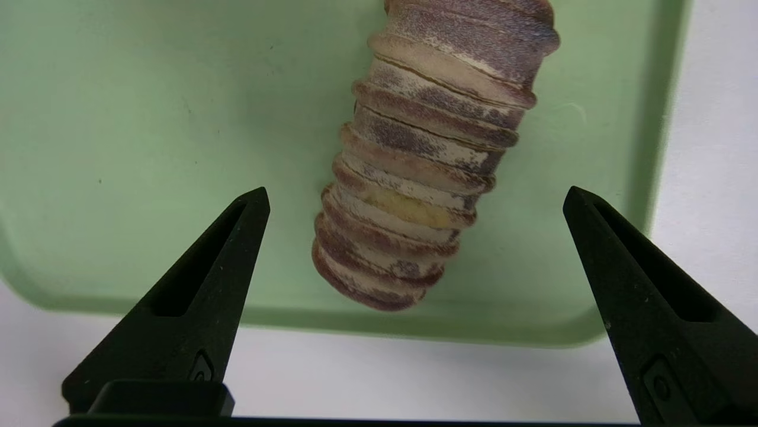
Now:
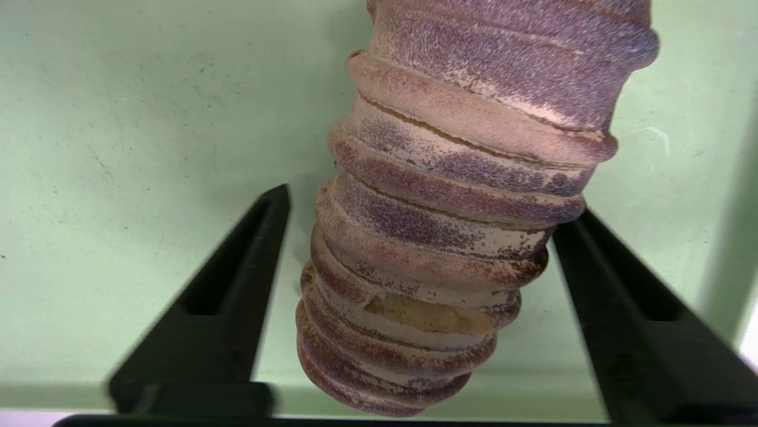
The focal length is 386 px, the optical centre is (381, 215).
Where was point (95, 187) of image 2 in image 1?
[181, 128]
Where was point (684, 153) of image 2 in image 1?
[597, 124]
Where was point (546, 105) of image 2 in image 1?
[482, 61]
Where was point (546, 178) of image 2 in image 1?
[485, 110]
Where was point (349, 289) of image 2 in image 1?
[355, 183]
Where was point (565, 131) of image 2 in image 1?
[495, 79]
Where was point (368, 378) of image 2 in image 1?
[362, 261]
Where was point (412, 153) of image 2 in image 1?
[402, 87]
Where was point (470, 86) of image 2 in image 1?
[438, 47]
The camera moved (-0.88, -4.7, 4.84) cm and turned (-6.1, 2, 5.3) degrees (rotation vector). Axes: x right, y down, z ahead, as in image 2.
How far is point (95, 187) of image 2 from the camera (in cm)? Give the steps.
Same point in image 1: (181, 128)
Lens distortion: small
With the camera's turn undone = (181, 128) rotated by (6.1, -2, -5.3) degrees = (148, 102)
Shift in y = 102 - 187 = -85 px
Pixels from centre = 102 - 215 = -113 px
Depth = (focal length · move down - pixels from centre · move ahead) / shift = (386 · (-4.7) - (-113) · 4.84) / (-85) = (-1814.2 - (-546.92)) / (-85) = -1267.28 / (-85) = 14.9 cm
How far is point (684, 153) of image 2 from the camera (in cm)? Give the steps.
Same point in image 1: (597, 124)
Lens distortion: small
With the camera's turn undone = (597, 124) rotated by (6.1, -2, -5.3) degrees = (575, 62)
Shift in x = 575 - 684 = -109 px
Pixels from centre = 575 - 381 = 194 px
Depth = (focal length · move right - pixels from centre · move ahead) / shift = (386 · (-0.88) - 194 · 4.84) / (-109) = (-339.68 - 938.96) / (-109) = -1278.64 / (-109) = 11.7 cm
